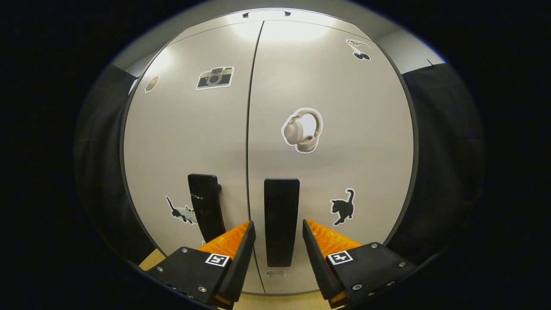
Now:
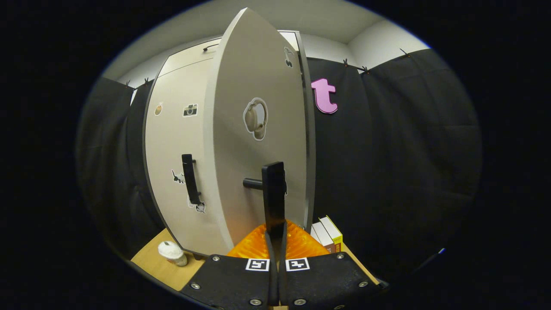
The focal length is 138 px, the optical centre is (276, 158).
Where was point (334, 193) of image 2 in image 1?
hidden
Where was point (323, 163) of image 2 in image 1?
hidden
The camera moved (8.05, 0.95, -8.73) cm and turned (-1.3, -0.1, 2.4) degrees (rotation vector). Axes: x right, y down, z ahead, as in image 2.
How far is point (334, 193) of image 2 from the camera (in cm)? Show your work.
Same point in image 1: hidden, so can't triangulate
Depth ≈ 43.5 cm
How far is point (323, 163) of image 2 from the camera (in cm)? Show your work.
Same point in image 1: hidden, so can't triangulate
Depth ≈ 42.2 cm
